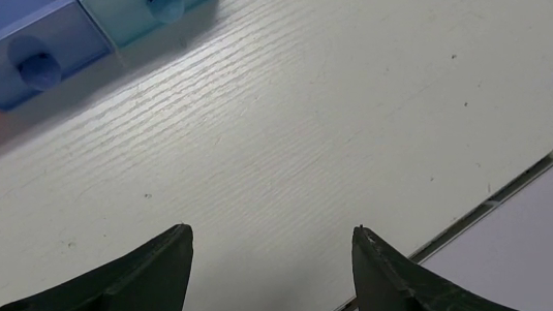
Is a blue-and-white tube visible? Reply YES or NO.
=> NO
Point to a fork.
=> No fork in view, so I can't say.
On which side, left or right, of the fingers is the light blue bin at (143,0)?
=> Left, as far as I can tell.
